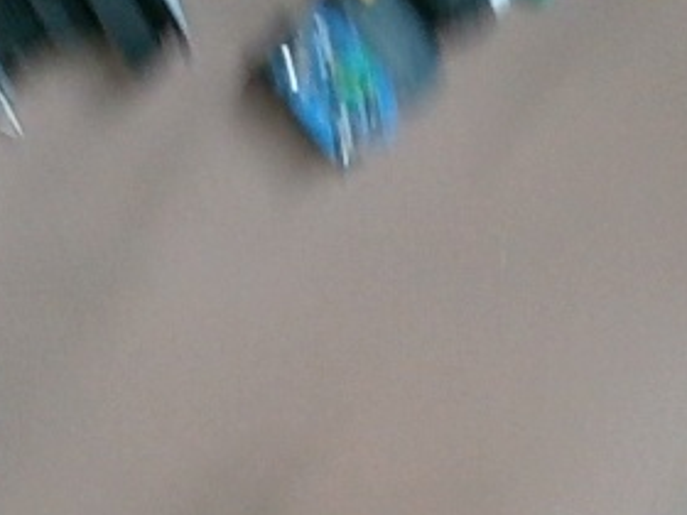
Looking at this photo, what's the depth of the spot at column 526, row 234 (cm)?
30.6 centimetres
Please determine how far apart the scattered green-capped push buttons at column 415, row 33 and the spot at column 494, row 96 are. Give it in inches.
2.1 inches
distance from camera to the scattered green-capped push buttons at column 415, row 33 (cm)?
24.3 centimetres
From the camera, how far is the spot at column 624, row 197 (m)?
0.315 metres
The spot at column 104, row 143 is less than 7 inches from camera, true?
no
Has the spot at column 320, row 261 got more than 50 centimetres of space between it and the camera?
no
